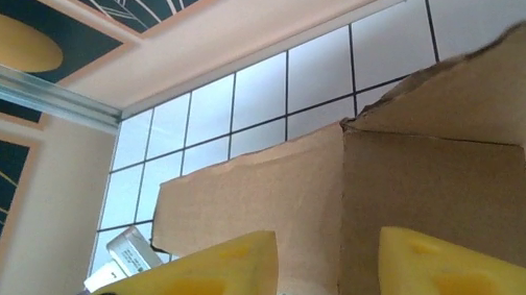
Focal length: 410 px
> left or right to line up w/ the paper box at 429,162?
Right, I think.
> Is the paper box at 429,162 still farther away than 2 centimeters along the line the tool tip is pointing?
Yes.
